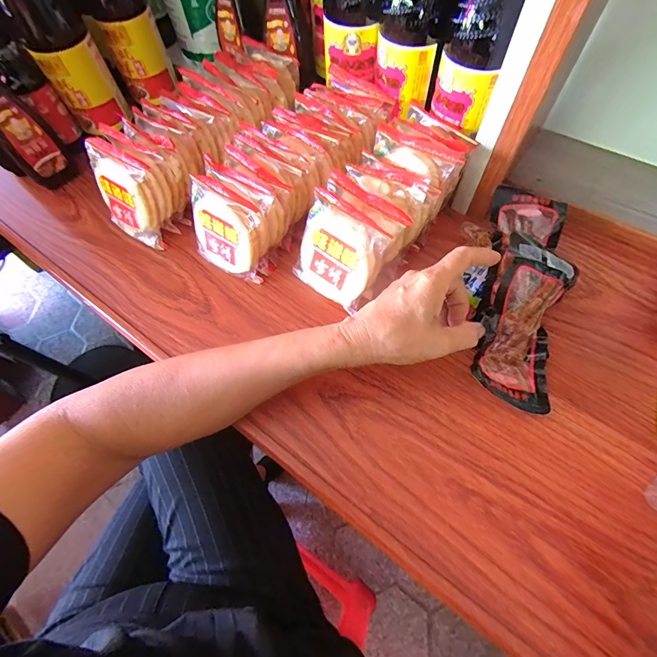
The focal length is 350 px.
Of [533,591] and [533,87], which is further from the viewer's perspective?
[533,87]

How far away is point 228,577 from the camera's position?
1.361ft

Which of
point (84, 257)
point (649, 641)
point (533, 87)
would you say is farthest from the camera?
point (84, 257)

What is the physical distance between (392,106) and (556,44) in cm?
16.4

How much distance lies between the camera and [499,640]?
24.5 centimetres

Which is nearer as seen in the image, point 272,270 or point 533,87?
point 533,87

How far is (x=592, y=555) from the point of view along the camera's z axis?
266 millimetres

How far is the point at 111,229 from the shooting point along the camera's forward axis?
435 millimetres

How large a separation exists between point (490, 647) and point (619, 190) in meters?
1.05

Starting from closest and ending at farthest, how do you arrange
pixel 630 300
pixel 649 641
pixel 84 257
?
pixel 649 641 → pixel 630 300 → pixel 84 257

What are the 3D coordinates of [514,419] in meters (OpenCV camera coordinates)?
(0.164, 0.080, 0.309)

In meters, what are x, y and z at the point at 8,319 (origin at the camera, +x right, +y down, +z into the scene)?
(-1.496, -0.043, 1.642)

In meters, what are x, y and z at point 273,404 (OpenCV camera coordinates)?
(-0.050, 0.069, 0.317)

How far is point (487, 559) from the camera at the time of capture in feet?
0.87

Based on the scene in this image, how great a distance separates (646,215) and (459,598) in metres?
0.46

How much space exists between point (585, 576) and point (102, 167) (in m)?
0.58

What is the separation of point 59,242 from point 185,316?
0.717 ft

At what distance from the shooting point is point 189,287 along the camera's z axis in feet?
1.25

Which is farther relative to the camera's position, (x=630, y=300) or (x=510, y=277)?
(x=630, y=300)

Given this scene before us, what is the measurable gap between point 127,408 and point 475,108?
0.42 m

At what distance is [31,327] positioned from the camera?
5.236ft

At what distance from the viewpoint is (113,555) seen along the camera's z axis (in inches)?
18.61

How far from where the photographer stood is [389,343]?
261 millimetres
